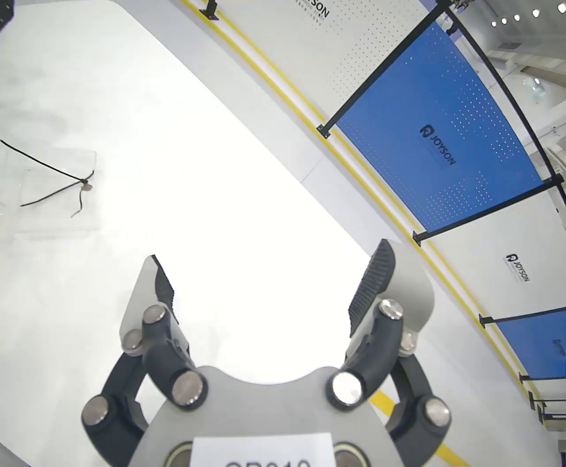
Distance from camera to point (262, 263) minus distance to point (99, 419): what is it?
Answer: Approx. 31 centimetres.
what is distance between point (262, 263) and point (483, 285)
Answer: Approx. 286 centimetres.
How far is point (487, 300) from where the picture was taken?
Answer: Approx. 212 centimetres.
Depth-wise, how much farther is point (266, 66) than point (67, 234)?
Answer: Approx. 170 centimetres.
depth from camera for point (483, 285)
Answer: Approx. 206 centimetres.
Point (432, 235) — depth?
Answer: Approx. 207 centimetres.
